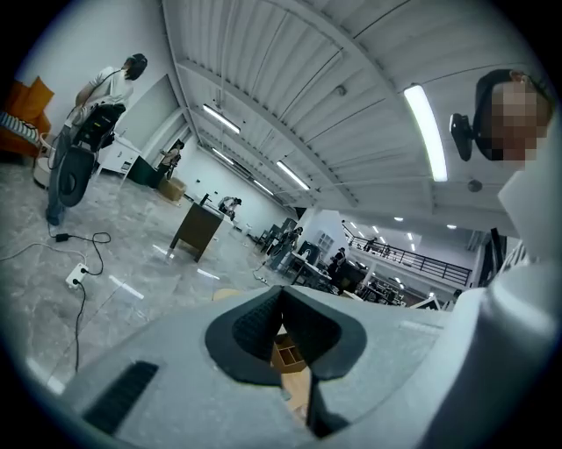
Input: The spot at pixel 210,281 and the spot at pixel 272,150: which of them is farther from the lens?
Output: The spot at pixel 272,150.
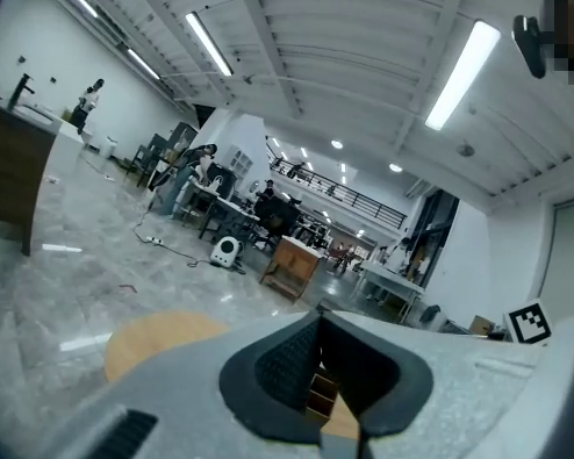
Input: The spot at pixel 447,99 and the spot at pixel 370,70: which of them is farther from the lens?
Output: The spot at pixel 370,70.
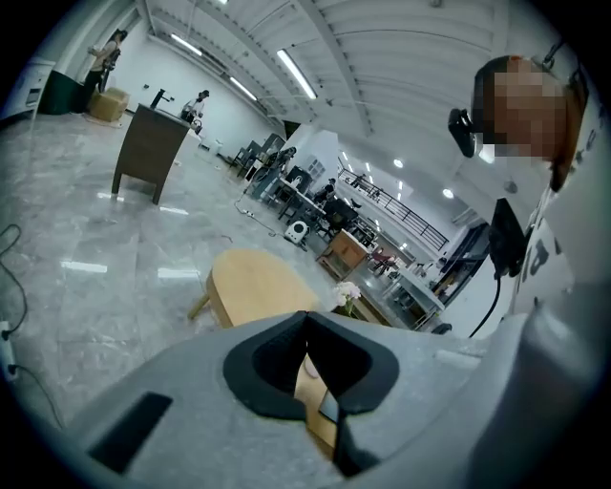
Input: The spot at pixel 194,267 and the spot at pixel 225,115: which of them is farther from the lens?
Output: The spot at pixel 225,115.
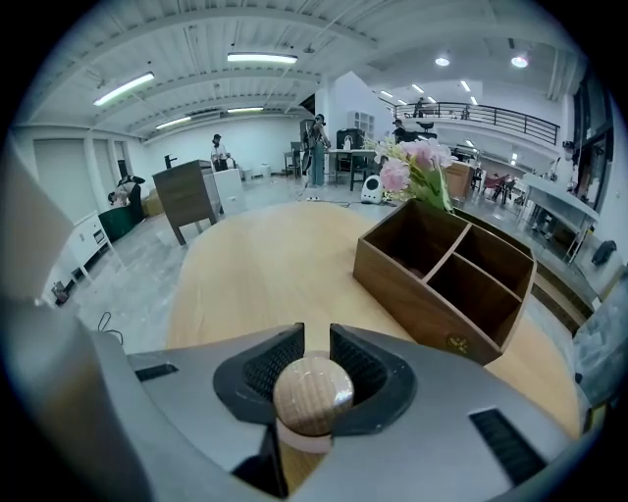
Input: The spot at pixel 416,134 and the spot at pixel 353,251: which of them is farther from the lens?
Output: The spot at pixel 416,134.
